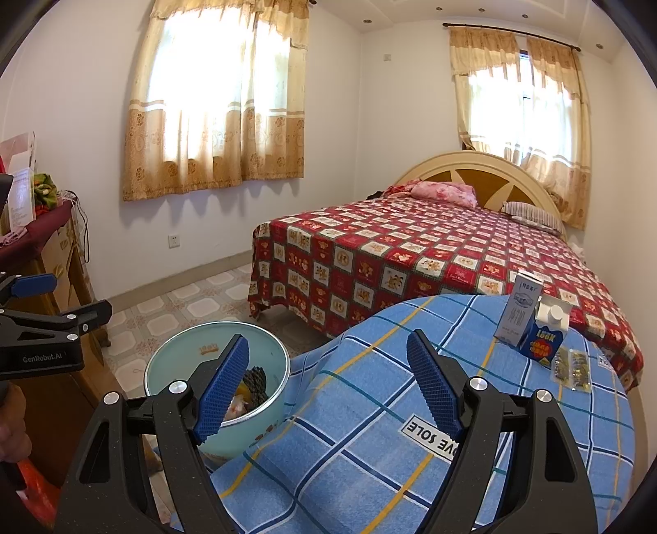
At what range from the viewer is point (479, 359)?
0.331 meters

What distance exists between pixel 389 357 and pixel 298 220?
2.873ft

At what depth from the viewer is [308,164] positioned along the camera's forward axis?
232.9cm

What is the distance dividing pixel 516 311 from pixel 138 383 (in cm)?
137.1

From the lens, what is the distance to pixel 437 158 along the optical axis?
7.466 ft

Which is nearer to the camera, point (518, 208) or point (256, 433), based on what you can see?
point (256, 433)

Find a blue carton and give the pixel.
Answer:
[544, 339]

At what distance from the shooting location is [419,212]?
1.551 meters

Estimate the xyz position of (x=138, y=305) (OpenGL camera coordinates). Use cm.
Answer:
(-128.6, -24.7, -139.7)

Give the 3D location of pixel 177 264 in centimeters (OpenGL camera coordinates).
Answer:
(-106.8, 3.5, -162.4)

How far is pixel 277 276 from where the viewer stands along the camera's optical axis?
1.182 m

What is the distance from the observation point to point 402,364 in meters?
0.326

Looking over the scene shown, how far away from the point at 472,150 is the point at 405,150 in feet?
2.478

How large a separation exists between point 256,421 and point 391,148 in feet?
9.621

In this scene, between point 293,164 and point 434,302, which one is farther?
point 293,164

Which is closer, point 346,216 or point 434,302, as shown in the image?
point 434,302

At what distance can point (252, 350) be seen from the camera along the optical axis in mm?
423

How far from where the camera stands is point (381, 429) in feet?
0.757

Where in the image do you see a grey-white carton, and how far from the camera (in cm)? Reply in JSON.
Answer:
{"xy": [520, 312], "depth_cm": 34.2}

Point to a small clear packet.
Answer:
(573, 368)
